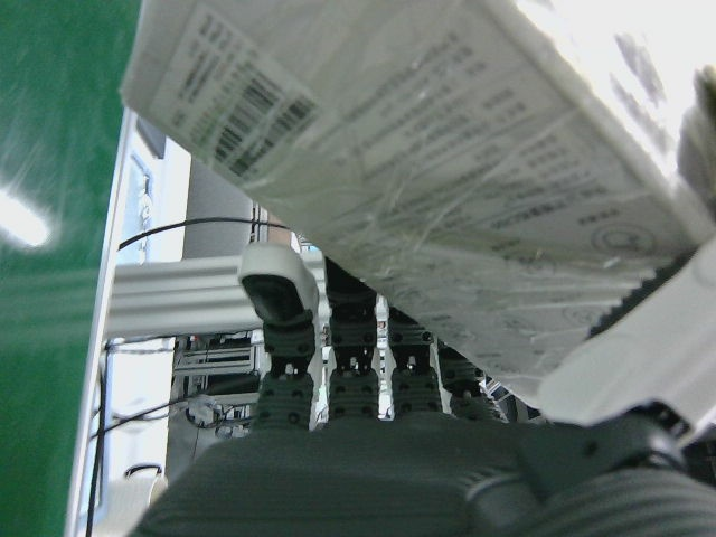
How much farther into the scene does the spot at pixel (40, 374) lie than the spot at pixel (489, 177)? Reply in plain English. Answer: 168 millimeters farther.
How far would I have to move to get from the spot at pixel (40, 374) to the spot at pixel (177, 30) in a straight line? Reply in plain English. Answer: It's about 235 millimeters.
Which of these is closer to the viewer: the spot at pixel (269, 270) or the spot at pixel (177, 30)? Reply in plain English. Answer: Closer: the spot at pixel (177, 30)
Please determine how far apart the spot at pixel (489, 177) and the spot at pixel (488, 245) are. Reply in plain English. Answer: Around 17 millimeters.
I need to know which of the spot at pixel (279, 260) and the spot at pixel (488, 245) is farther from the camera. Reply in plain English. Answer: The spot at pixel (279, 260).
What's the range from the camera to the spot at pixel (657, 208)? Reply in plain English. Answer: The spot at pixel (657, 208) sits about 84 millimeters away.
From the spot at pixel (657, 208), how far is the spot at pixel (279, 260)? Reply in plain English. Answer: They're about 93 millimeters apart.
